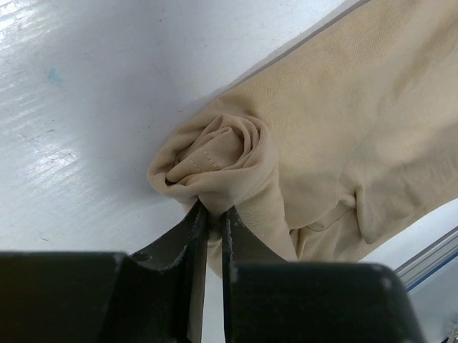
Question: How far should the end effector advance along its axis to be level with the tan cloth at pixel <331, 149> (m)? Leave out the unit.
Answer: 0.043

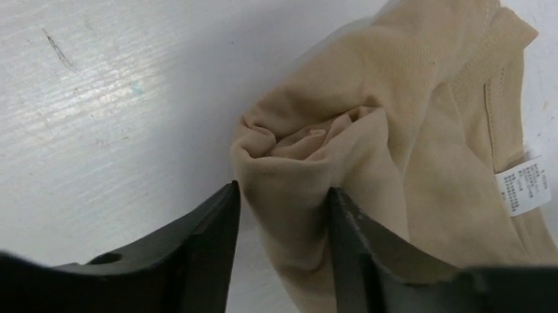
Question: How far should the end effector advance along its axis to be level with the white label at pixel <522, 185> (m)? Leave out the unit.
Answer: 0.049

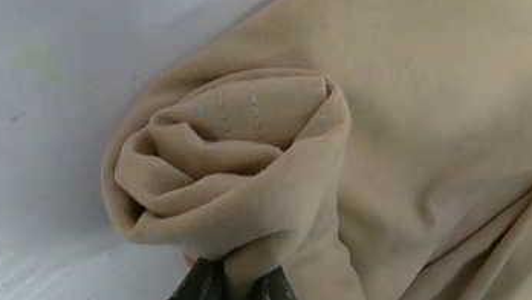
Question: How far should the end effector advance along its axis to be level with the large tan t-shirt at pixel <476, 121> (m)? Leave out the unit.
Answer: 0.053

